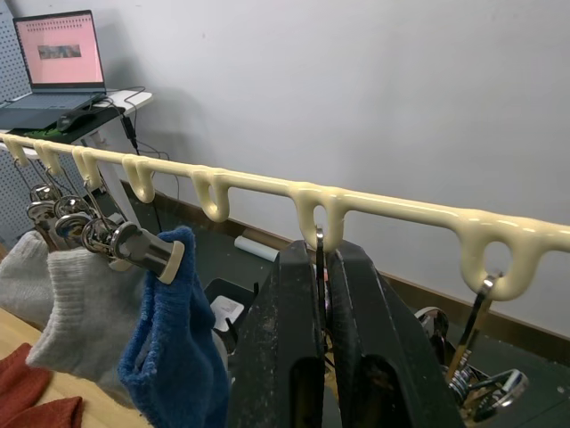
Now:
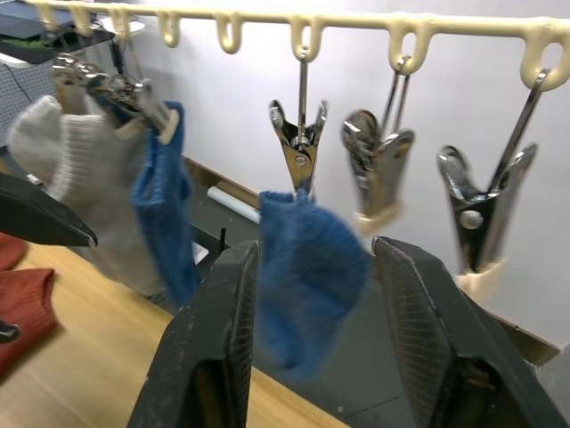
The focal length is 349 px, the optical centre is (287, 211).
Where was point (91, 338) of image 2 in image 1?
out of view
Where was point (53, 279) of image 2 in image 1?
[82, 409]
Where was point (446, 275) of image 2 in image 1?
on the gripper
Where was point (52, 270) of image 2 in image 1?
[79, 399]
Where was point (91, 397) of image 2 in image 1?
out of view
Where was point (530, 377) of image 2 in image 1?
on the gripper
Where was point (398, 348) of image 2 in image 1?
on the gripper
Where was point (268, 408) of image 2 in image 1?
out of view
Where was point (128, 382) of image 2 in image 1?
out of view
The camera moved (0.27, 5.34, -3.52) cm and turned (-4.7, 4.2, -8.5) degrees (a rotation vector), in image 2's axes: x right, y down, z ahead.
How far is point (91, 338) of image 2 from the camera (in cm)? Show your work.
Match in image 1: out of view, so can't triangulate
Depth ≈ 30.0 cm
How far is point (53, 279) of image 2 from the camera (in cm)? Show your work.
Match in image 1: (82, 409)
Lens distortion: small
Without the rotation = (82, 409) rotated by (4.7, -4.2, 8.5) degrees = (29, 347)
Parallax in y = 347 - 279 = 68 px
Pixels from centre = 347 - 211 = 136 px
Depth = (focal length × move down - pixels from centre × move ahead) / parallax = (349 × 5.34 - 136 × (-3.52)) / 68 = (1863.66 - (-478.72)) / 68 = 2342.38 / 68 = 34.4 cm
